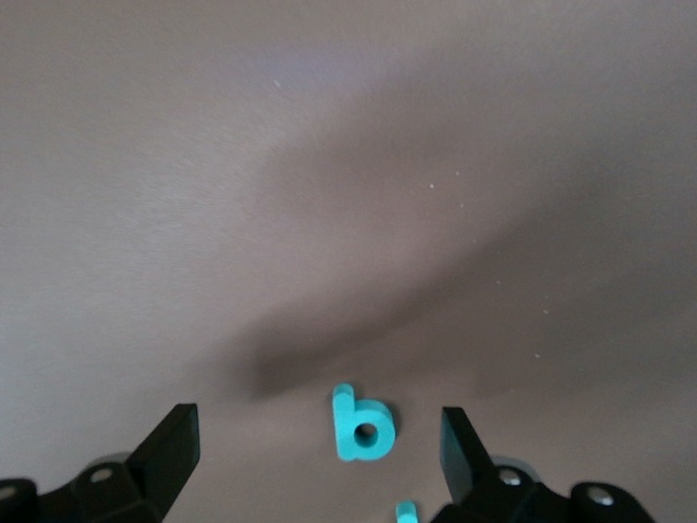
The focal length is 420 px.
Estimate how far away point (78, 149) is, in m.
0.16
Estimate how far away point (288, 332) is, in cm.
17.1
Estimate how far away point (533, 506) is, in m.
0.10
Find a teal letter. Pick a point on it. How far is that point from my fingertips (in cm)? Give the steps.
Where the fingertips would meet: at (323, 416), depth ≈ 16.4 cm
Teal letter: at (362, 446), depth ≈ 17.4 cm
Ahead = object depth - fingertip depth = 17.4 - 16.4 = 1.0 cm
Right of the fingertips ≈ 1.5 cm
Down from the fingertips ≈ 1.6 cm
Distance = √(ahead² + right² + down²) = √(1.0² + 1.5² + 1.6²) = 2.4 cm
